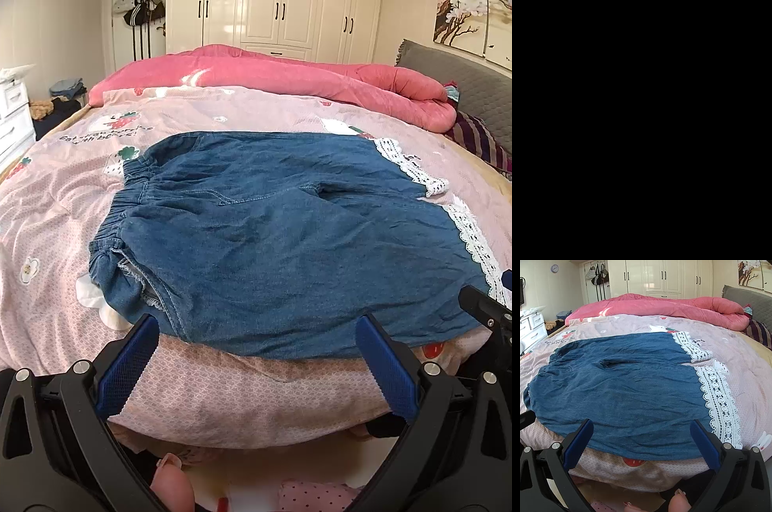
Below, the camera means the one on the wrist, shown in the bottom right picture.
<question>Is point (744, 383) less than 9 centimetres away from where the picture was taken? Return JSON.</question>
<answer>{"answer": false}</answer>
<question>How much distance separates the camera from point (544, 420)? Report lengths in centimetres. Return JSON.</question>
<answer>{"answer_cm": 16.1}</answer>
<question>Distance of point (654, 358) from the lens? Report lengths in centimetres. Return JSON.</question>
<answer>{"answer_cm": 29.6}</answer>
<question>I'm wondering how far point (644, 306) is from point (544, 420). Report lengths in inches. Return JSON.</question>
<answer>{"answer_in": 31.3}</answer>
